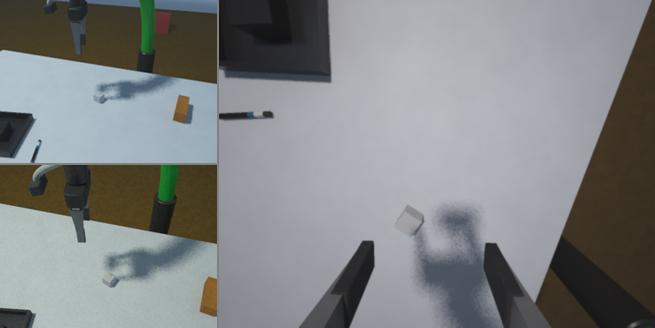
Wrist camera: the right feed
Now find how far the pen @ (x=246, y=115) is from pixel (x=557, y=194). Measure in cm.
About 47.3 centimetres.
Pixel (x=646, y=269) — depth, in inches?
About 48.4 inches.
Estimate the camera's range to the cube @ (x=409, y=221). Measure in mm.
About 298 millimetres.
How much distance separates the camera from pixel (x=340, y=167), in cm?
About 31.3 centimetres.
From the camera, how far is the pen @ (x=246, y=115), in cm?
About 29.0 centimetres.
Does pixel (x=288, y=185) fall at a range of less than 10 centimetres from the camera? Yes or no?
No.
